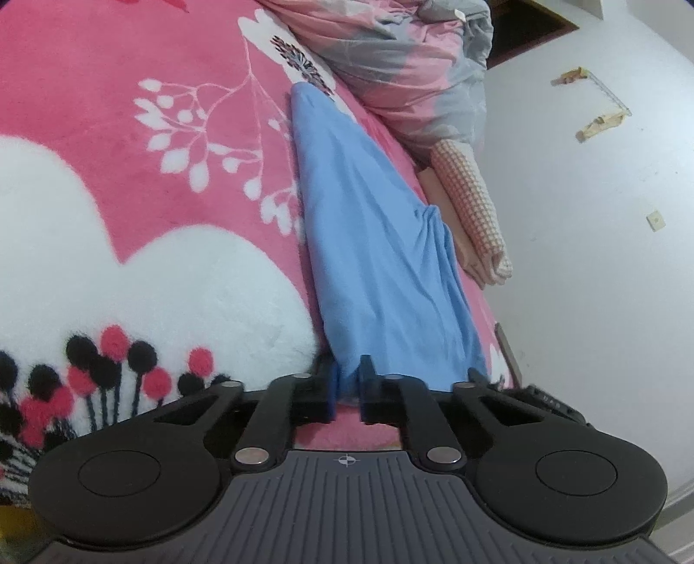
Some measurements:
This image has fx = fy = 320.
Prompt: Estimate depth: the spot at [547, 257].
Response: Somewhere near 1303 millimetres.

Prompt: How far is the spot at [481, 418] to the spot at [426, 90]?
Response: Roughly 674 millimetres.

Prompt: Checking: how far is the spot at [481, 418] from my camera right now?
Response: It's about 74 millimetres away.

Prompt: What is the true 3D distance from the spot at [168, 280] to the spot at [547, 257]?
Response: Roughly 1558 millimetres in a straight line.

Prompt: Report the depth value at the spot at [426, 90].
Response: Close to 570 millimetres.

